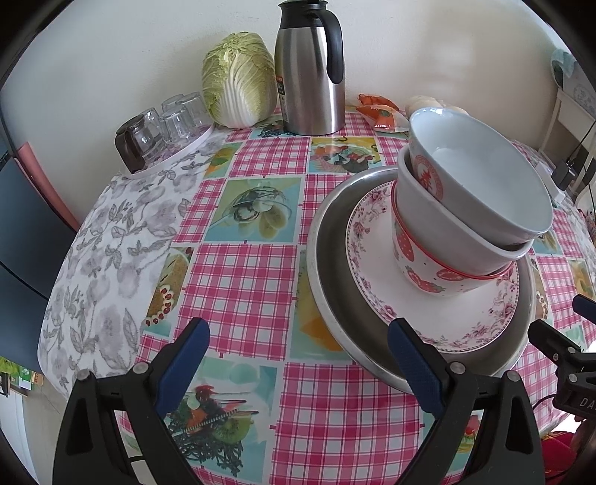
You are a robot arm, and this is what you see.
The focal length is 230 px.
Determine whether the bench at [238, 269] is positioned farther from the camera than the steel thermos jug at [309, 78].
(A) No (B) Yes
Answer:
A
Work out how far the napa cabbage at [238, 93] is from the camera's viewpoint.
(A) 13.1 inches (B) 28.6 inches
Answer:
A
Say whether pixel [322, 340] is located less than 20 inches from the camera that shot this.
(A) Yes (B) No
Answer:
A
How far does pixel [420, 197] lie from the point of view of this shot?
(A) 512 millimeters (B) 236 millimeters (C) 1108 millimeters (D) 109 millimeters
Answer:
D
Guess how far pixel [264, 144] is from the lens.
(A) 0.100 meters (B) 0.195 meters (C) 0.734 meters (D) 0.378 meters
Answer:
D
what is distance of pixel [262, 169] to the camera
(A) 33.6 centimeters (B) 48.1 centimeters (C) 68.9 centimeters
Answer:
A
